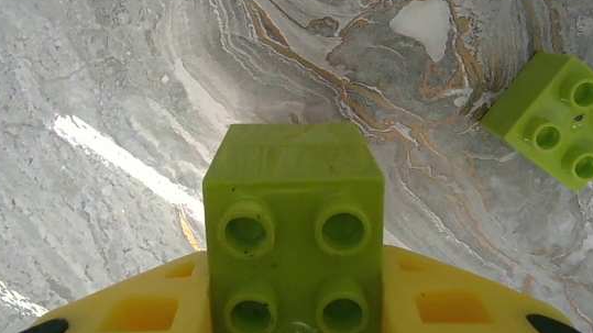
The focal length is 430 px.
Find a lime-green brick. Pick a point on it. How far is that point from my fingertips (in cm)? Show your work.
Where the fingertips would meet: at (294, 269), depth ≈ 9.3 cm
Lime-green brick: at (294, 191), depth ≈ 7.3 cm
Forward = object depth - fingertip depth = 7.3 - 9.3 = -2.0 cm
Right of the fingertips ≈ 0.0 cm
Down from the fingertips ≈ -2.1 cm
Straight-line distance = sqrt(forward^2 + right^2 + down^2) = sqrt((-2.0)^2 + 0.0^2 + (-2.1)^2) = 2.9 cm
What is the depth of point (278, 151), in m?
0.087
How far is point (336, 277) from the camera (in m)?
0.076
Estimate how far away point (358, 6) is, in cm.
14.1
